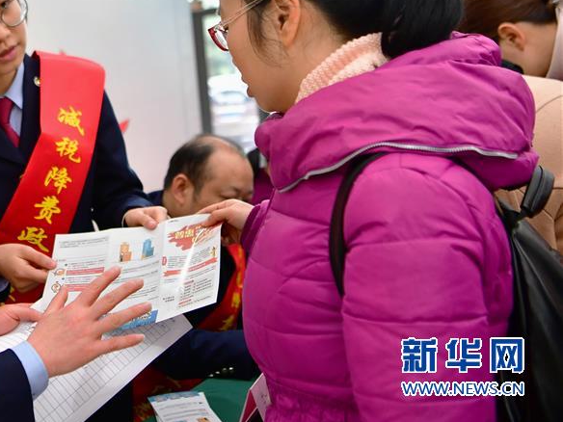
**Question:** Of the red sash located at (54, 161) and the black-framed eyeglasses located at (224, 24), which lies nearer to the camera?
A. the black-framed eyeglasses
B. the red sash
**Answer:** A. the black-framed eyeglasses

**Question:** Measure the width of the red sash located at (54, 161) from the image.
**Answer:** 0.3 feet

**Question:** How much is the distance from the black-framed eyeglasses located at (224, 24) to the red sash located at (54, 161)?
A. 1.9 feet
B. 3.1 feet
**Answer:** A. 1.9 feet

